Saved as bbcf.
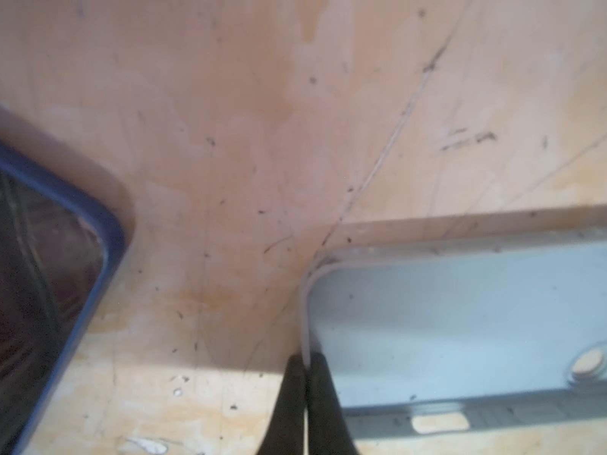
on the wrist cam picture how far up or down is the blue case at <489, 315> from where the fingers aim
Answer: Up: 1.9 cm
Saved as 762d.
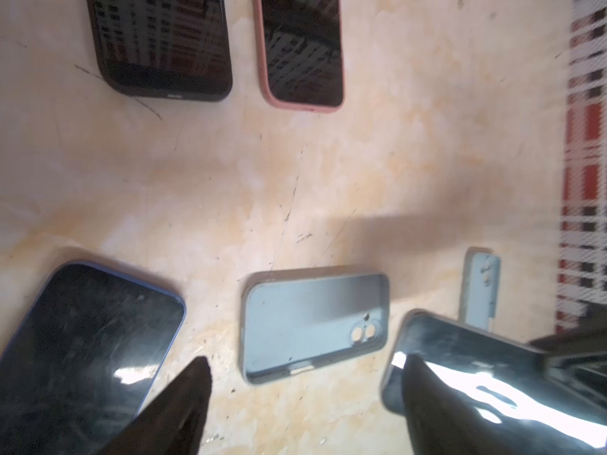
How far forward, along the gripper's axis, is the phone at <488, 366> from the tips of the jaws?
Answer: Around 4.9 cm
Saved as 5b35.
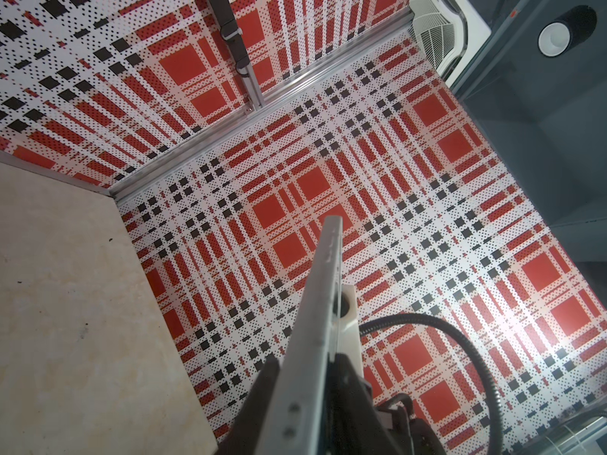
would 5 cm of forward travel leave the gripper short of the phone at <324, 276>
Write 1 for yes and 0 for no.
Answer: 0
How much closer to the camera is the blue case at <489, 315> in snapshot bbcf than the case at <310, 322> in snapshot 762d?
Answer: 13.3 cm
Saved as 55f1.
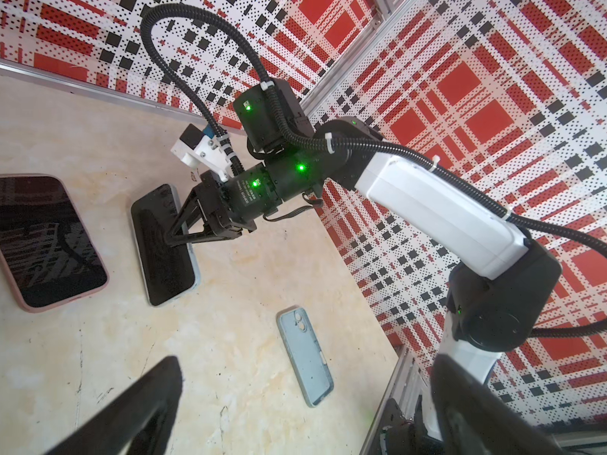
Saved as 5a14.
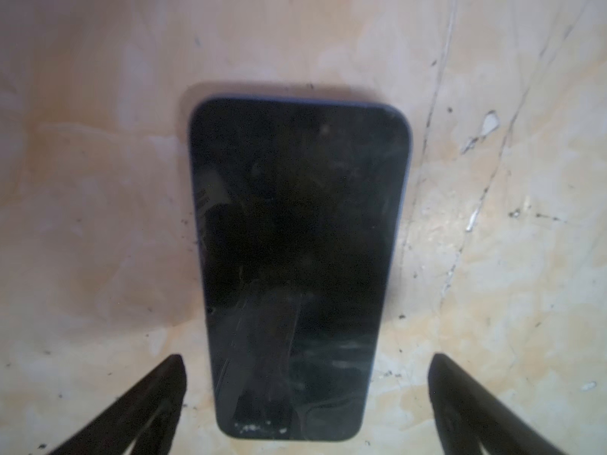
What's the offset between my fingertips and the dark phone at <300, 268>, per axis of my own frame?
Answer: Left: 0.1 cm / up: 3.0 cm / forward: 1.9 cm
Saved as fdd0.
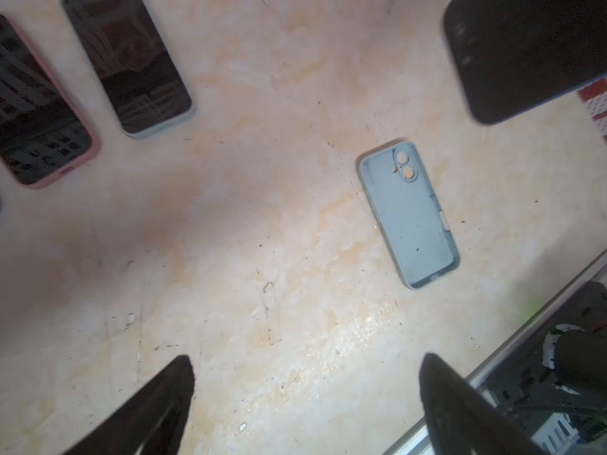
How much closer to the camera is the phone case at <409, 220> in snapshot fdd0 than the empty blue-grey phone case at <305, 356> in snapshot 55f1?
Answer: 17.1 cm
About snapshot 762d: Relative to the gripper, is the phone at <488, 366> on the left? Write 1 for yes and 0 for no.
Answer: 0
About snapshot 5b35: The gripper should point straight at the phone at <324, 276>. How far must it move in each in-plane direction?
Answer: Right: 0.9 cm / up: 2.2 cm
